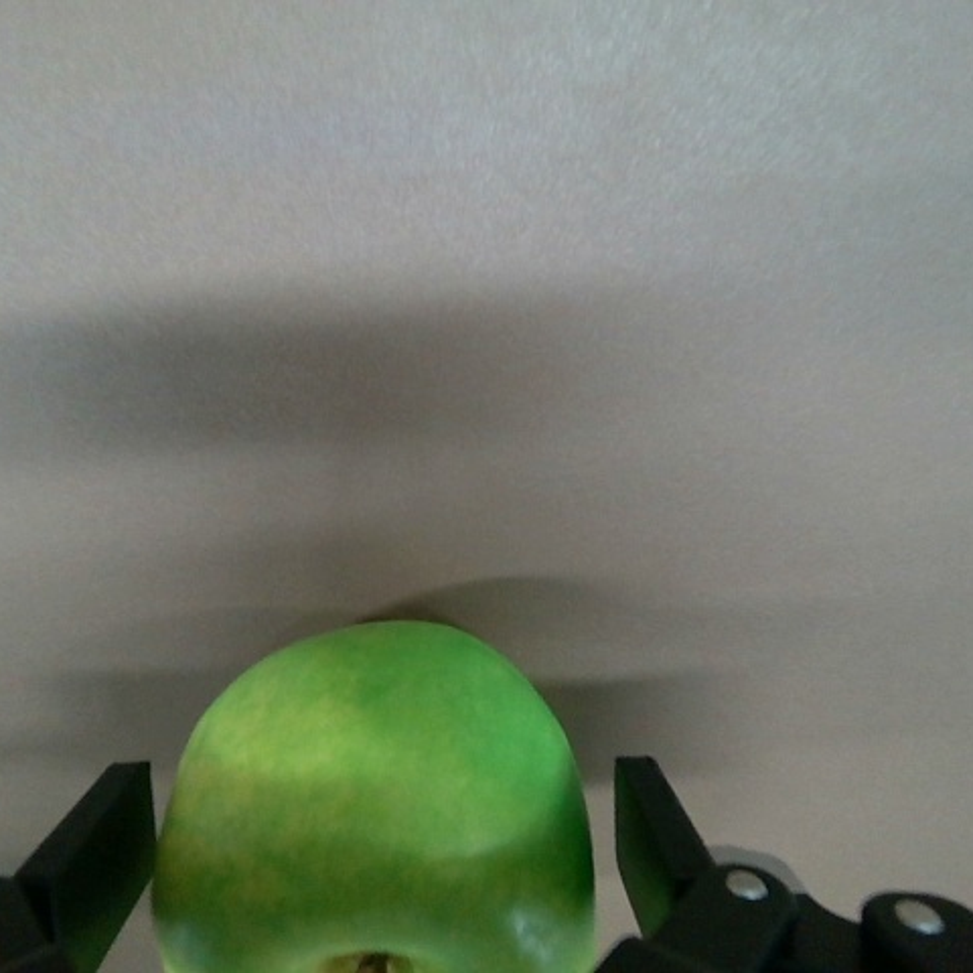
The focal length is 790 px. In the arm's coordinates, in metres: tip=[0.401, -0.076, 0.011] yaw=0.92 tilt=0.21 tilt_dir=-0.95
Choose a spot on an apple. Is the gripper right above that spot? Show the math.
Apple: at (376, 801)
Going straight down, the gripper lands at: (392, 725)
Error right in the image ≈ 0.004 m
Error up in the image ≈ 0.026 m (measured in the arm's xy plane; from this camera angle, the point appears below the landing spot)
Image right, in the arm's axes = (cos(yaw), sin(yaw)) = (cos(0.92), sin(0.92)) = (0.606, 0.796)
Image up, in the arm's axes = (-sin(yaw), cos(yaw)) = (-0.796, 0.606)
Move = error right × image right + error up × image up = 0.004 × (0.606, 0.796) + 0.026 × (-0.796, 0.606) = (-0.018, 0.019) m
New position = tip + move = (0.401, -0.076) + (-0.018, 0.019) = (0.383, -0.057) m
Length of the move = √((-0.018)² + 0.019²) = 0.026 m
Lined up (within 0.02 m)? 0.026 ≥ 0.02, so no
